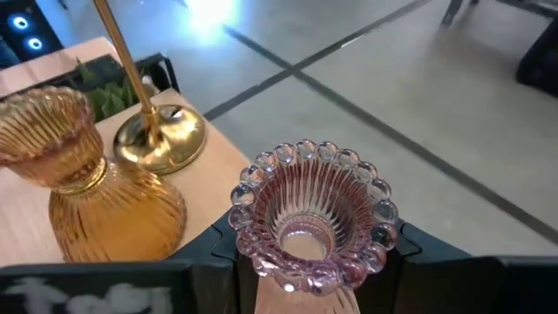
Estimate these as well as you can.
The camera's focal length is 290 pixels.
to bring the scalloped cup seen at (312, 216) to the brass candle stick holder seen at (159, 139), closer to camera or farther from camera? -> farther
Is the scalloped cup narrow enough to fit between gripper fingers opened all the way to 0.09 m? Reply YES or NO. -> YES
As seen in the frame, should the scalloped cup be carried up or down to reach the brass candle stick holder seen at (159, 139)? -> up
Horizontally in the photo, is the path from the brass candle stick holder seen at (159, 139) to the scalloped cup to the right or to the left? -> right
